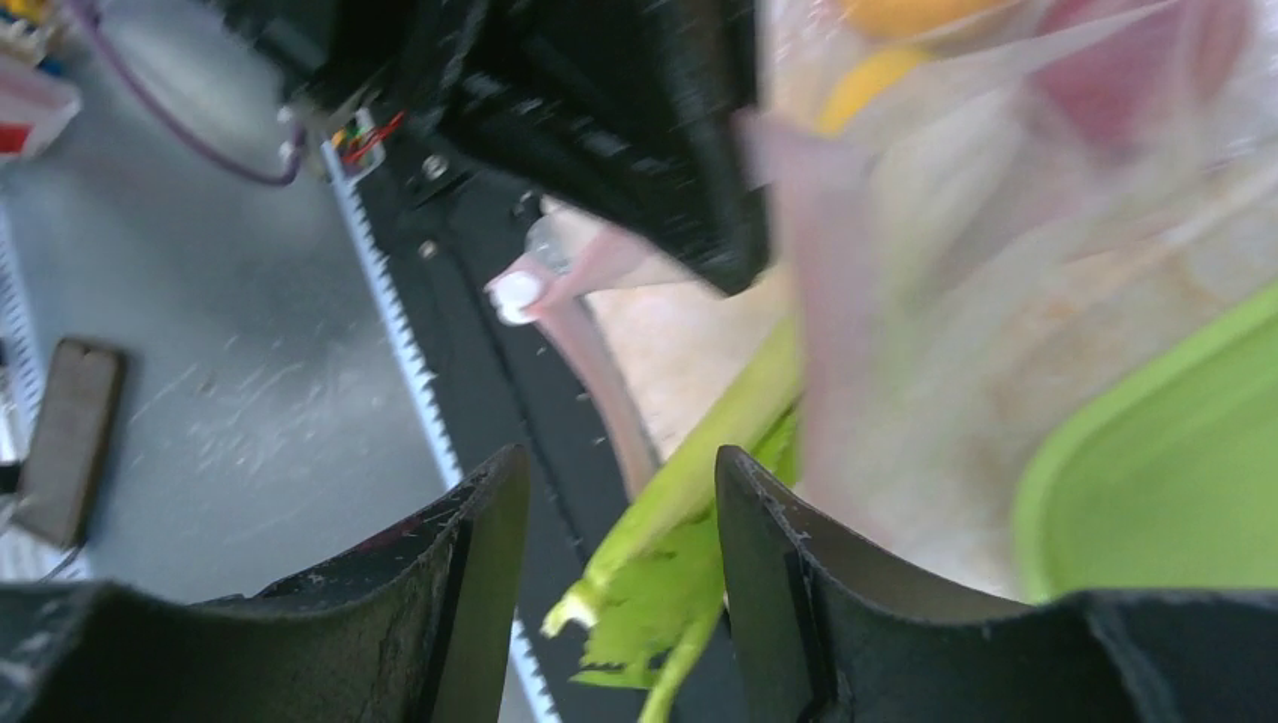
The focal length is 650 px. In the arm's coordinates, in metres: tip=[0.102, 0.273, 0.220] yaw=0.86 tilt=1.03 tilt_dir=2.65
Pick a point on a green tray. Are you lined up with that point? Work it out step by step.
Green tray: pixel (1147, 496)
Going straight down, the gripper lands at: (760, 451)
Error right in the picture ≈ 0.172 m
Error up in the picture ≈ -0.019 m
Picture right, in the arm's axes = (cos(yaw), sin(yaw)) = (cos(0.86), sin(0.86)) = (0.652, 0.758)
Picture up, in the arm's axes = (-sin(yaw), cos(yaw)) = (-0.758, 0.652)
Move = error right × picture right + error up × picture up = 0.172 × (0.652, 0.758) + (-0.019) × (-0.758, 0.652) = (0.127, 0.118) m
Target = tip + move = (0.102, 0.273) + (0.127, 0.118) = (0.229, 0.391) m
Distance to move = √(0.127² + 0.118²) = 0.173 m
Lined up (within 0.02 m)? 0.173 ≥ 0.02, so no
